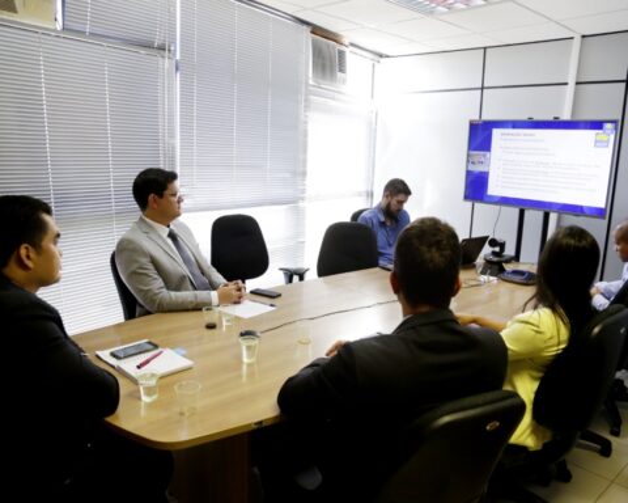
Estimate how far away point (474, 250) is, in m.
3.74
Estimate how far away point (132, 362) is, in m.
1.86
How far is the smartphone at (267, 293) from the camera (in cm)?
285.0
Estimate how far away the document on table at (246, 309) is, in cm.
256.6
